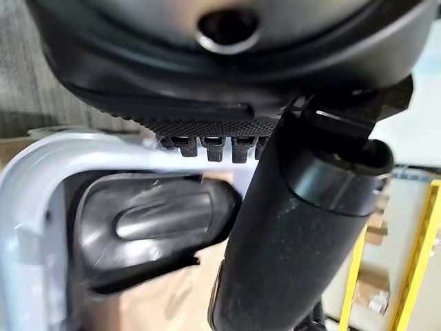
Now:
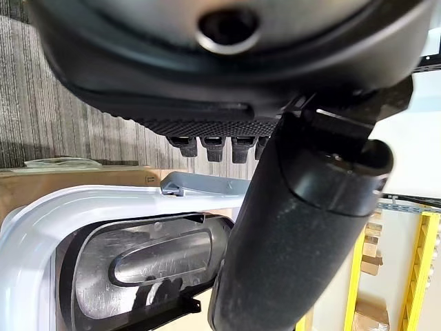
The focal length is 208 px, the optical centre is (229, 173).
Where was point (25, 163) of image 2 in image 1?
[29, 131]
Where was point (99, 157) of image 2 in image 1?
[100, 125]
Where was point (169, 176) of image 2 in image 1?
hidden
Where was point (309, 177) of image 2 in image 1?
on the gripper
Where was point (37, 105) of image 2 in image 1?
[35, 72]
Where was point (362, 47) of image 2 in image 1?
on the gripper
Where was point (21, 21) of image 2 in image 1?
out of view
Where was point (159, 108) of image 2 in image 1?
on the gripper
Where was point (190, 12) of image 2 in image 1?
on the gripper
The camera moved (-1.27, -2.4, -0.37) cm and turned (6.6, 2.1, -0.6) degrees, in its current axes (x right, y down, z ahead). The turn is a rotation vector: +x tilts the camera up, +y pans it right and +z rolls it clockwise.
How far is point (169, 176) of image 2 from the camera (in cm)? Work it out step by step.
In image 1: hidden, so can't triangulate
Depth by eye: about 20.8 cm
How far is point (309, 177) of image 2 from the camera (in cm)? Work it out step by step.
In image 1: it moves with the camera, so can't triangulate
Depth by eye: about 6.0 cm
